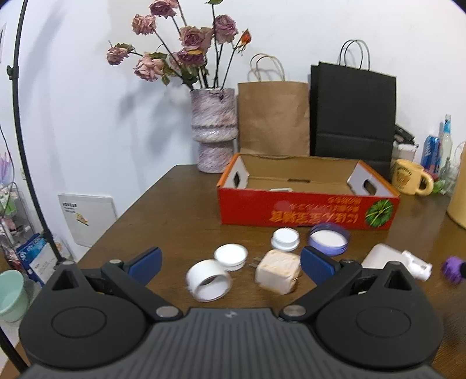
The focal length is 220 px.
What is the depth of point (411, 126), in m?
0.556
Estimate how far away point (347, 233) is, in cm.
31.0
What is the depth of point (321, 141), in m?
0.538
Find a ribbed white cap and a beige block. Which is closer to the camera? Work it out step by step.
Ribbed white cap: pixel (285, 239), depth: about 31.1 cm
Beige block: pixel (278, 271), depth: about 22.9 cm
Comparison: 22.9 < 31.1
Closer to the camera: beige block
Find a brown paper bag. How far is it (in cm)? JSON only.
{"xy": [273, 116], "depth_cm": 57.6}
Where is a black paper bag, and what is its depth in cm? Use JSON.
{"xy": [352, 113], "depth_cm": 49.4}
